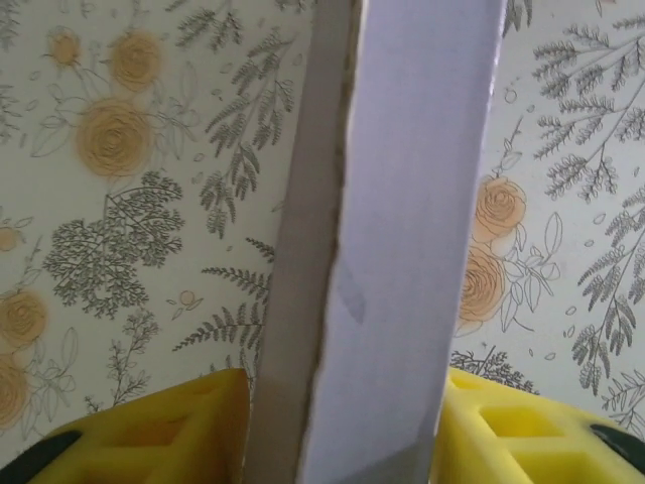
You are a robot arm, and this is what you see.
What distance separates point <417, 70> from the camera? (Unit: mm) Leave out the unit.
66
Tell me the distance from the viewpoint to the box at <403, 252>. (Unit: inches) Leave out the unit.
2.6
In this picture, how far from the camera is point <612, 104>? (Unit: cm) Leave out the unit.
19.3
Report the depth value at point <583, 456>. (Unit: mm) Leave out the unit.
57
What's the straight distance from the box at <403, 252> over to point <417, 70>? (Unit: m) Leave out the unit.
0.031
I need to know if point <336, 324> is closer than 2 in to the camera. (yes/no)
No.
